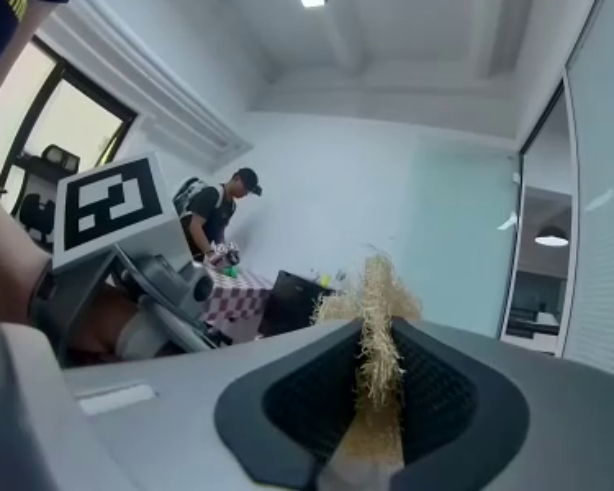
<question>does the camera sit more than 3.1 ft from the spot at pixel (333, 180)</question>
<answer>yes</answer>
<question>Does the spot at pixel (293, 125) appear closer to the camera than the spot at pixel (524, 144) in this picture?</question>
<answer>no</answer>
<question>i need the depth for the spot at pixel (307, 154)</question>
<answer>about 7.9 ft</answer>
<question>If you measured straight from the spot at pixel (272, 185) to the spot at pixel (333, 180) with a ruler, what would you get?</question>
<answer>about 2.2 ft</answer>
